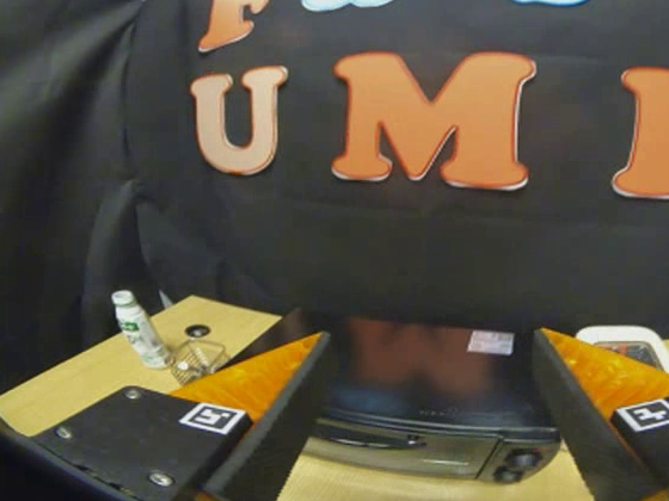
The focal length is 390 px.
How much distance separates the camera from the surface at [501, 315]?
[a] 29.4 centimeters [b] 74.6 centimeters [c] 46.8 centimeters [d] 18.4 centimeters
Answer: b
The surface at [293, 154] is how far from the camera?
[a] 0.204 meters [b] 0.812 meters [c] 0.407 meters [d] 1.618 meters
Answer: b
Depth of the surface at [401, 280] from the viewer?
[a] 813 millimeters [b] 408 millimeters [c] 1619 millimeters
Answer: a
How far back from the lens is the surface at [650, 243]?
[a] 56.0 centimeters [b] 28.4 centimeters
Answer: a
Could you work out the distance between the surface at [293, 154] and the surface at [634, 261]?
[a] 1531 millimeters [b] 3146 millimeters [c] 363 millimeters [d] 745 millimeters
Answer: d
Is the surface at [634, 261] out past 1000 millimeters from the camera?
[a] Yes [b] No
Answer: b
